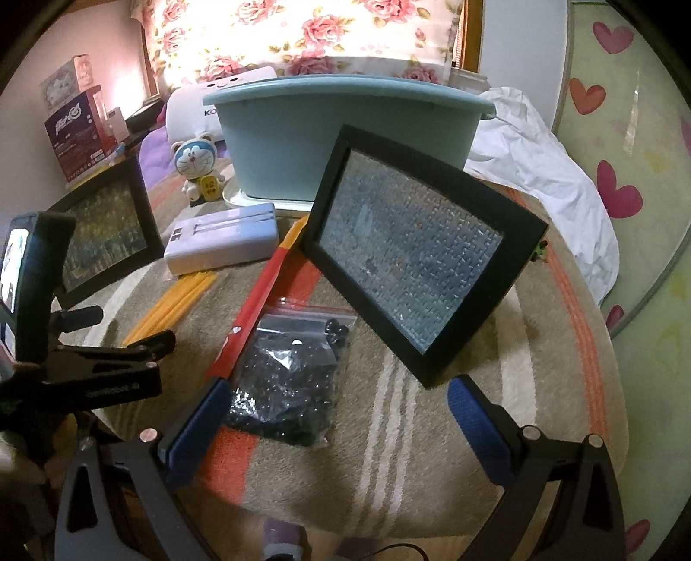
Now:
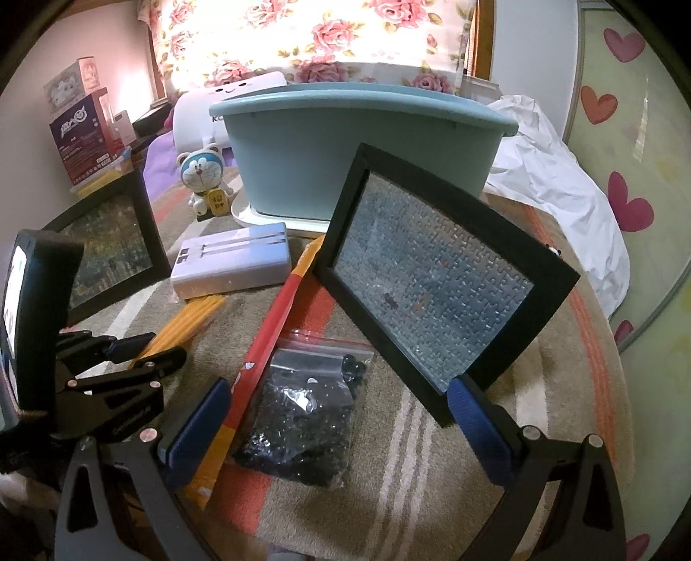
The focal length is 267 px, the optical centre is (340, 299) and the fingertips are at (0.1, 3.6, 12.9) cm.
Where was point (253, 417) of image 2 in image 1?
[239, 377]
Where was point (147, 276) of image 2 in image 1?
[142, 257]
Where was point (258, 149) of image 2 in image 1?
[249, 136]
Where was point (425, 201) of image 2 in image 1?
[400, 171]
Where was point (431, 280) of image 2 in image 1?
[407, 243]
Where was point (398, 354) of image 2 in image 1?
[380, 318]
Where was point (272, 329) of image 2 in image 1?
[258, 298]
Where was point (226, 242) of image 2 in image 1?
[217, 221]
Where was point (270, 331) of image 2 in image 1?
[257, 300]
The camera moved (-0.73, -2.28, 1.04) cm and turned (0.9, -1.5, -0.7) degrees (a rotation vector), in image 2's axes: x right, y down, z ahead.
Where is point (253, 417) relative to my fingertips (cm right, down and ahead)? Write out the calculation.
In image 1: (239, 377)
Lens distortion: too large to triangulate
Depth ≈ 16.1 cm
Right of the camera ≈ -5.9 cm
Down from the camera ≈ 8.0 cm
Offset = (right, down, depth) − fingertips = (-5.9, 8.0, 16.1) − (0.1, 3.6, 12.9) = (-6.0, 4.4, 3.2) cm
Would closing now pinch that exact spot? no
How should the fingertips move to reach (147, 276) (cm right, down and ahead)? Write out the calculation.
In image 1: (142, 257)
Lens distortion: too large to triangulate
Depth ≈ 24.6 cm
Right of the camera ≈ -22.2 cm
Down from the camera ≈ -2.6 cm
Offset = (right, down, depth) − fingertips = (-22.2, -2.6, 24.6) − (0.1, 3.6, 12.9) = (-22.3, -6.2, 11.7) cm
Would closing now pinch that exact spot? no
